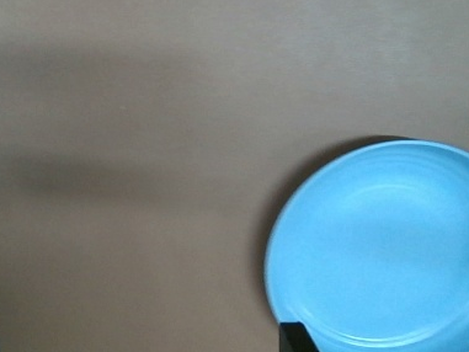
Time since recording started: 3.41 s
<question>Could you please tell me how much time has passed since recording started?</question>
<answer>3.41 s</answer>
<question>Where along the depth axis is the blue plate at (398, 259), counting from the camera? Report lengths in inches. Reply in plain English.</question>
<answer>Close to 14.9 inches.</answer>
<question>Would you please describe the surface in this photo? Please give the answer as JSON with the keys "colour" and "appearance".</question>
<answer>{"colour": "greyish brown", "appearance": "plain and flat"}</answer>
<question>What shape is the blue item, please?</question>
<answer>Round</answer>
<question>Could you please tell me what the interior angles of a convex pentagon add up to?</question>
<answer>The interior angles of a convex pentagon add up to 540 degrees.</answer>
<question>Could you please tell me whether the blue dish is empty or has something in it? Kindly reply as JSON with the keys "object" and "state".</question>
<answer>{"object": "blue dish", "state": "empty"}</answer>
<question>The blue plate at (398, 259) is on the left or the right of the end effector? Reply in plain English.</question>
<answer>I'm going with right.</answer>
